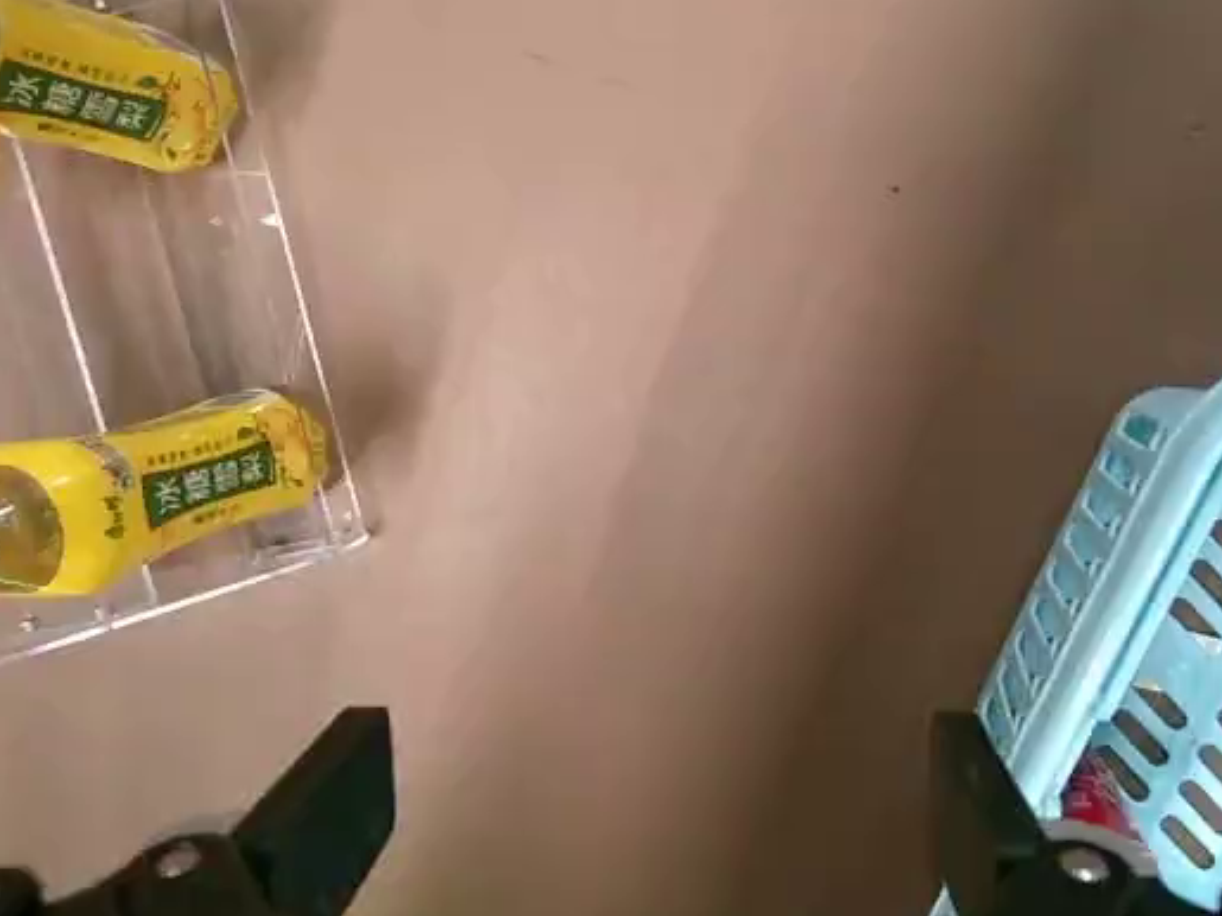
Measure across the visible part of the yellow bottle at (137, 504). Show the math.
True size: about 5.4 cm
Edge pixels: (122, 430), (149, 557)
Size in pixels = sqrt((149 - 122)^2 + (557 - 430)^2) = 130 px
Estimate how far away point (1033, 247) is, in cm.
44.3
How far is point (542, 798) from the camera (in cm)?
52.1
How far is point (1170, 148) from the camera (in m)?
0.428
